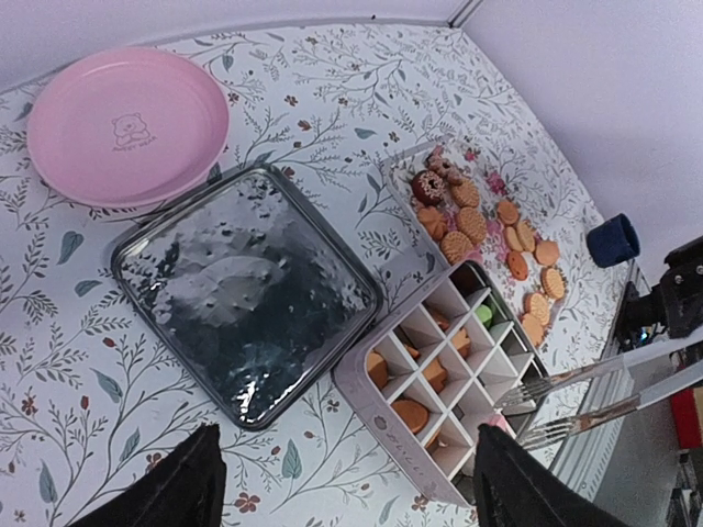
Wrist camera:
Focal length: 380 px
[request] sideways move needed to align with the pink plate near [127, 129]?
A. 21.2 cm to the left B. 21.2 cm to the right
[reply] A
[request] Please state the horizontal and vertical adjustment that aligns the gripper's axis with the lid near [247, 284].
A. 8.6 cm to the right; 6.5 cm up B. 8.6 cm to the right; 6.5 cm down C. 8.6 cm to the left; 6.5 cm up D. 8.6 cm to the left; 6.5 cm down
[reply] D
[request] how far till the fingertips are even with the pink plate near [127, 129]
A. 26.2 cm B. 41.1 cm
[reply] A
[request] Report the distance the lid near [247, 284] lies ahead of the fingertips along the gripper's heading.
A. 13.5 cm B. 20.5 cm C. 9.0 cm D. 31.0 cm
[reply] B
